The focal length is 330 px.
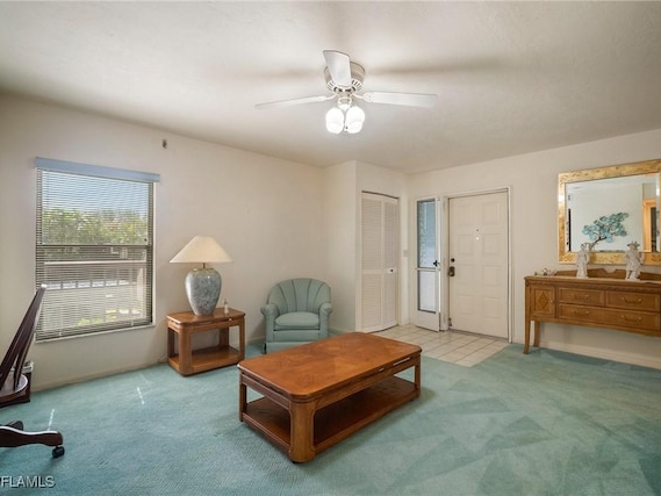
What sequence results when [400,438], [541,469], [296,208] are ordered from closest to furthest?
[541,469] < [400,438] < [296,208]

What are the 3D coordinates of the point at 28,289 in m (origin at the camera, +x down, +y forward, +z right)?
(0.35, 2.87, -2.52)

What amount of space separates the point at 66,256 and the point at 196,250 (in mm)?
1067

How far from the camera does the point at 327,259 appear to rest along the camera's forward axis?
194 inches

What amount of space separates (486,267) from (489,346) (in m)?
1.10

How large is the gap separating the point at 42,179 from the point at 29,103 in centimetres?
62

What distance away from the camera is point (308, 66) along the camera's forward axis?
2.21 m

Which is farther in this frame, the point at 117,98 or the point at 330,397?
the point at 117,98

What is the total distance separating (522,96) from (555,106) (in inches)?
16.2

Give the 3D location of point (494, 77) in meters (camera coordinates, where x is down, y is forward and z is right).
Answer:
(-1.21, 2.28, 1.17)

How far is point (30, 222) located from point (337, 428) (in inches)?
118

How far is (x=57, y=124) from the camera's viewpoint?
2.98 metres

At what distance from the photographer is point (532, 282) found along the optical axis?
3623mm

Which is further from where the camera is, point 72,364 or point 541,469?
point 72,364

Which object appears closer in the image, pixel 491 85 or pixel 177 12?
pixel 177 12

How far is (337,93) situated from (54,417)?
302 centimetres

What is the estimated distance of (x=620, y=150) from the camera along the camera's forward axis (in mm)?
3384

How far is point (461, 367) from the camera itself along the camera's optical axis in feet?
10.8

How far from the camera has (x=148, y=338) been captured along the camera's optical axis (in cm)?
346

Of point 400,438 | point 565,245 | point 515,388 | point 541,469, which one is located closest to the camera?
point 541,469

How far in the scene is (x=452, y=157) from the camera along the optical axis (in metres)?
4.29

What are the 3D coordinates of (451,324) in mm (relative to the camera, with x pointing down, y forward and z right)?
(1163, 4882, 1840)

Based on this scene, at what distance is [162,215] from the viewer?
3518mm
